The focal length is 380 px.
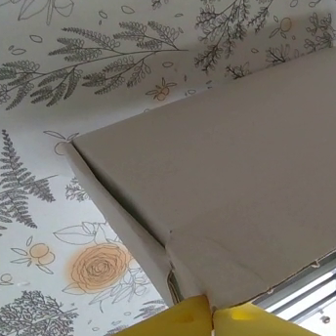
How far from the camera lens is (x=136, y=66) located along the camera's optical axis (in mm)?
215

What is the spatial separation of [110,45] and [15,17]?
46 mm

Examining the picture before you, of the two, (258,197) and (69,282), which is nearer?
(258,197)

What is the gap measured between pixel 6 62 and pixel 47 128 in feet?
0.123

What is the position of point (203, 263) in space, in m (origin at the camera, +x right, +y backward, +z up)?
(0.009, -0.096, -0.024)

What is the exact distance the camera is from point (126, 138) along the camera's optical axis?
0.601ft

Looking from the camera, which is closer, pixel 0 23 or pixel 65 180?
pixel 0 23

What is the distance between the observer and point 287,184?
0.386 feet

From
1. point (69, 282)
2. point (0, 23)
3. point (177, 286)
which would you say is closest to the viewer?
point (177, 286)

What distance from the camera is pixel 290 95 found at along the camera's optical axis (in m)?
0.190

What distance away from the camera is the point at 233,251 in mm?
98

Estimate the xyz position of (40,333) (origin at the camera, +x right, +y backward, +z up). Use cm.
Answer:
(-8.6, -26.4, -11.2)

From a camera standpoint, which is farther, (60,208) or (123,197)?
(60,208)

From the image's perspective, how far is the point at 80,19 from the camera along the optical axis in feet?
0.636

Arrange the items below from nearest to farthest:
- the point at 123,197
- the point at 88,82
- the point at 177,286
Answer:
the point at 177,286, the point at 123,197, the point at 88,82

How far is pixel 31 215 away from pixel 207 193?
0.456 ft

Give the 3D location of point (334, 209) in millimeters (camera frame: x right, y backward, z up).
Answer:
(47, -103, -12)

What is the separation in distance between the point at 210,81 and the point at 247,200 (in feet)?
0.457

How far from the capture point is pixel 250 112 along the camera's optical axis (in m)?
0.180

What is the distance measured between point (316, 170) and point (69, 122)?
0.140 m

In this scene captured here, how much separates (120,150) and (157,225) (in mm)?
65

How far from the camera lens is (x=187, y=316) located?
0.080 m

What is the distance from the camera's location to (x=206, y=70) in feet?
0.769
